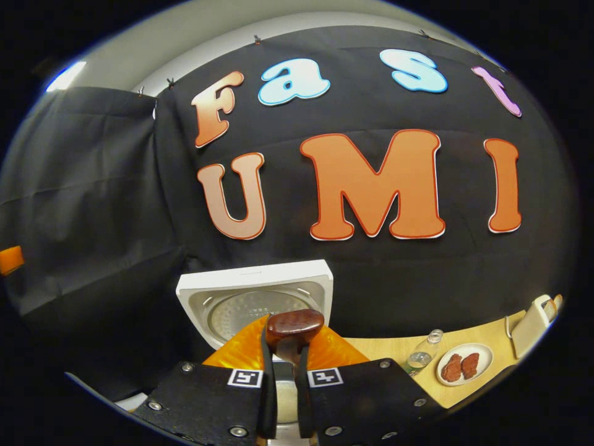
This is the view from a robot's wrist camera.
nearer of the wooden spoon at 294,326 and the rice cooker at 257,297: wooden spoon
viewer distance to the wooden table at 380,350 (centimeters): 45
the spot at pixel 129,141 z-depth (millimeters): 528
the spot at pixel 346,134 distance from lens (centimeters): 44
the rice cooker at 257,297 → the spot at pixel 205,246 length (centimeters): 50
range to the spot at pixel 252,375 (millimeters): 61
